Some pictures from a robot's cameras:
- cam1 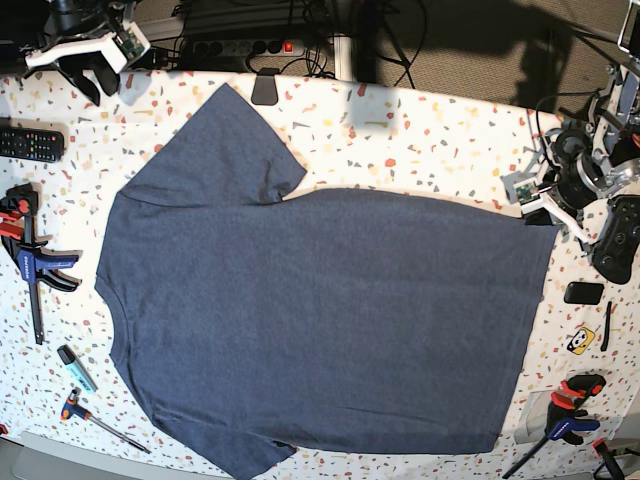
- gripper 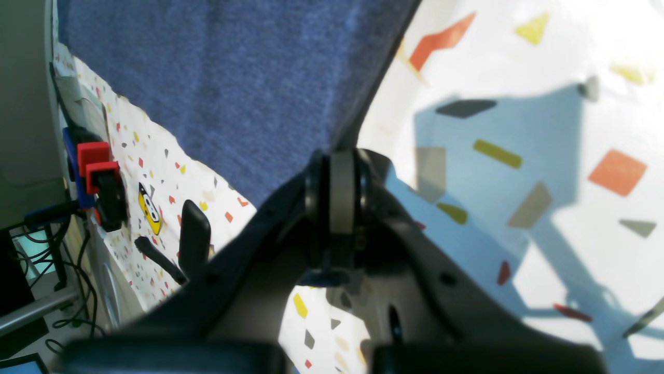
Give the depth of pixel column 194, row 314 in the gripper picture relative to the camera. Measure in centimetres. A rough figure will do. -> 5 centimetres
